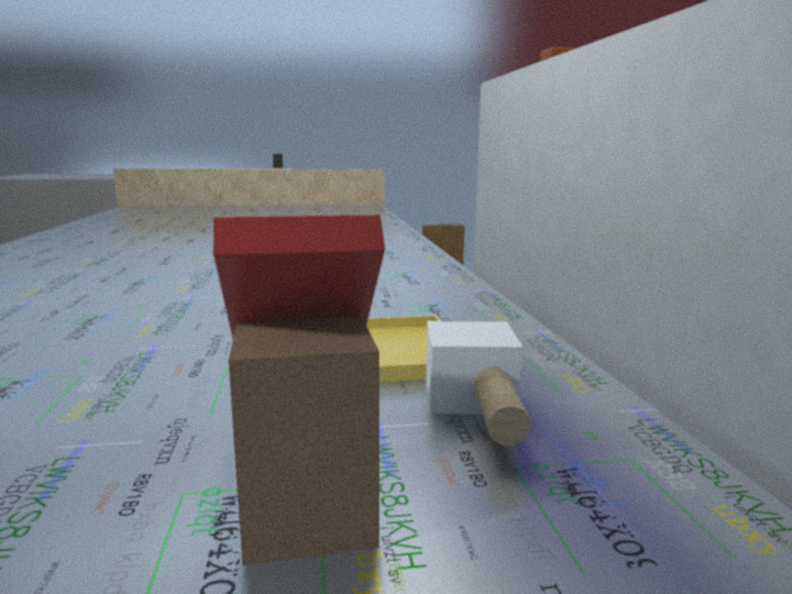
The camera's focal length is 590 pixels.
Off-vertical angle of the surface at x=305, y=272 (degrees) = 48
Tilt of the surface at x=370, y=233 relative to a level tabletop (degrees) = 48
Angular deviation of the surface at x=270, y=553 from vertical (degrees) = 0
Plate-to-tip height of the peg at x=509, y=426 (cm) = 7
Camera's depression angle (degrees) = 14
